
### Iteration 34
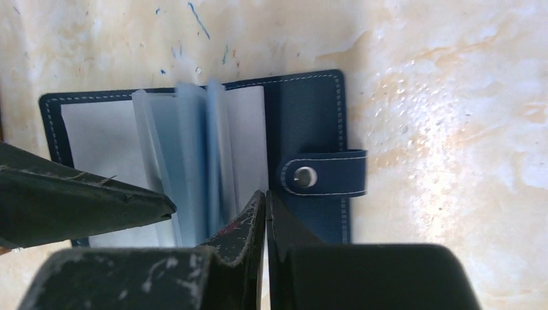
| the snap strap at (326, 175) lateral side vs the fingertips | Right |
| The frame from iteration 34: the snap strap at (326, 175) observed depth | 14 cm |

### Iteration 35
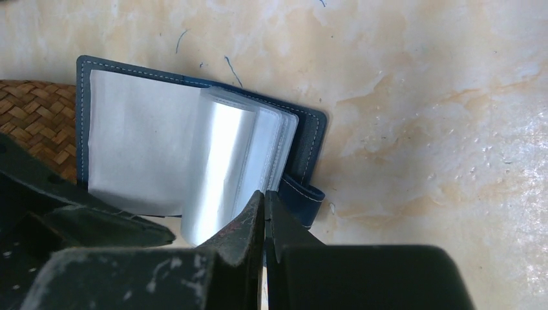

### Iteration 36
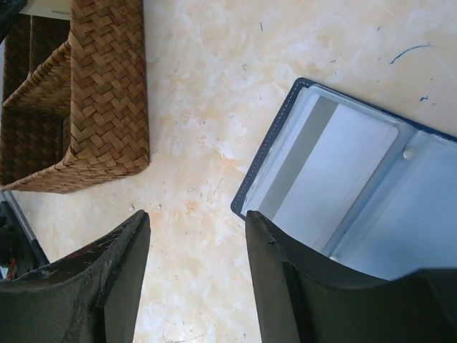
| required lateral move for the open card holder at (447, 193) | Right |

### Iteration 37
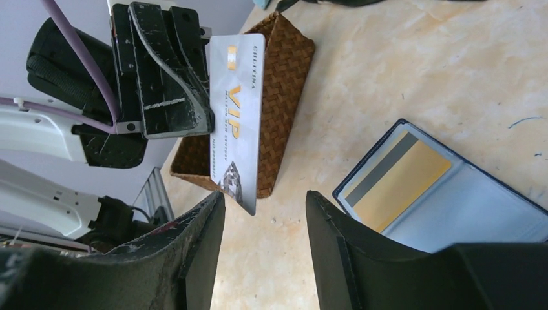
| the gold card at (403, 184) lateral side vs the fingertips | Right |
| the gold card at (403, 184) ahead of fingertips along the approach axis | 5 cm |
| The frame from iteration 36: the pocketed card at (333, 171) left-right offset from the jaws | Right: 8 cm |

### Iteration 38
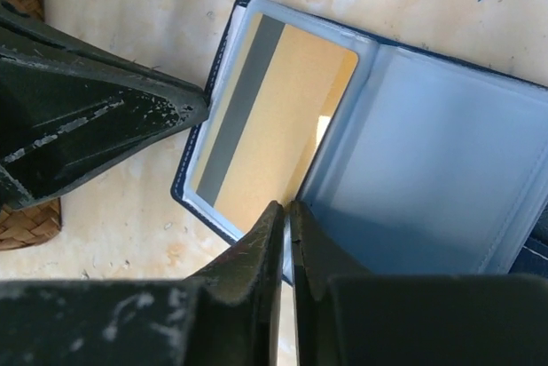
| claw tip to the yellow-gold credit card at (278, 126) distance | 3 cm |

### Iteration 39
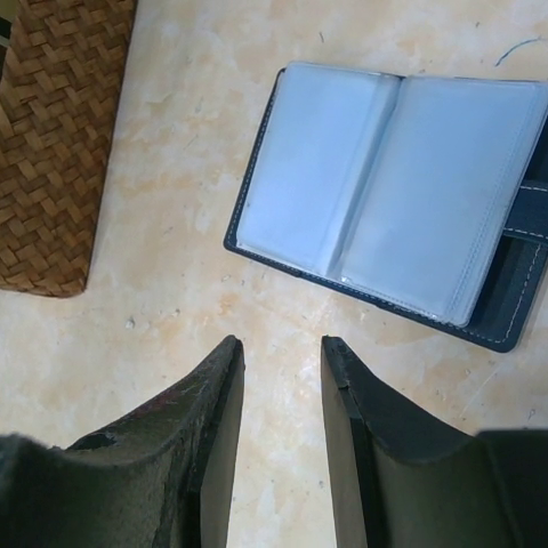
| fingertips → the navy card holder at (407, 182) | 10 cm |
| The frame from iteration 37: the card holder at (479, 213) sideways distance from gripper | Right: 14 cm |
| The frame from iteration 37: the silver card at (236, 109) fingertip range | 5 cm |
